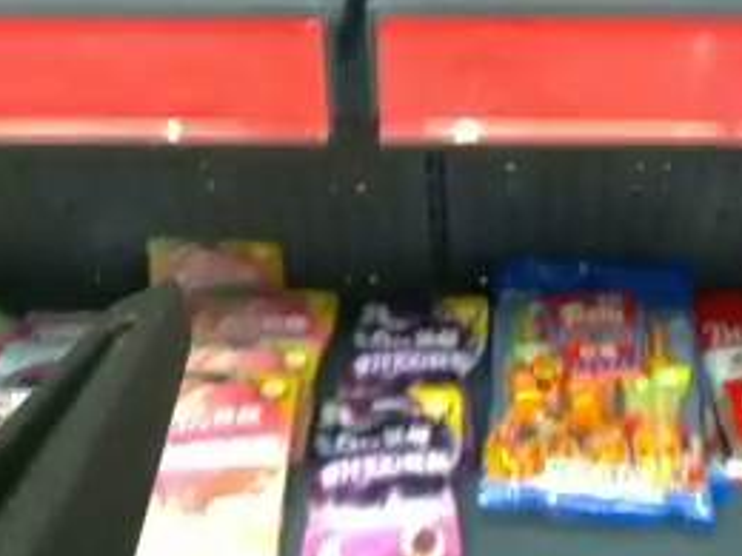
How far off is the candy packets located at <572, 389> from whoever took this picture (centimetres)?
69 cm

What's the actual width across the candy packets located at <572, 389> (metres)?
0.16 m

